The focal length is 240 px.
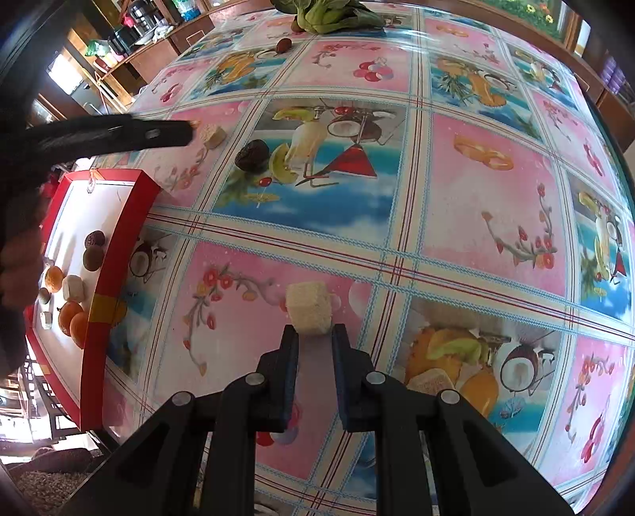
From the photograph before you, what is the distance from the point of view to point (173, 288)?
15.5 centimetres

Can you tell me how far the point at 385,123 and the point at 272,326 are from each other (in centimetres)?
16.6

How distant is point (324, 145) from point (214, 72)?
250 mm

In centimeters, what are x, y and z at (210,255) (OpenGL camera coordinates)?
(-7.1, 0.9, -15.6)

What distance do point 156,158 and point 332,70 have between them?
0.21m

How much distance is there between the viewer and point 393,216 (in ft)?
0.46

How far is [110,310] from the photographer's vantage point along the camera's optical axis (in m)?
0.16

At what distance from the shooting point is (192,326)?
0.476 feet

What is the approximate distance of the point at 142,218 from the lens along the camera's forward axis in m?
0.18

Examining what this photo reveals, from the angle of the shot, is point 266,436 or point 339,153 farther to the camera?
point 339,153

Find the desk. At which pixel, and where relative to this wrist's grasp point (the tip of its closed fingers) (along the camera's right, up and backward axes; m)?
(492,206), offset (0.118, 0.078, 0.000)

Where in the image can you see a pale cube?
(308, 307)

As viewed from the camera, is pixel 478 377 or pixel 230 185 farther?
pixel 230 185

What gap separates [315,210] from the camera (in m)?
0.15

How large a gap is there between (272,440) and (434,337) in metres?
0.11

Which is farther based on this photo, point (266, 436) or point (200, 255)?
point (200, 255)

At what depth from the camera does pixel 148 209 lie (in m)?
0.18

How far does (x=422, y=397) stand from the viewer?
0.07 meters

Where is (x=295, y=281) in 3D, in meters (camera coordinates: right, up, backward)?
(-0.011, -0.008, -0.140)
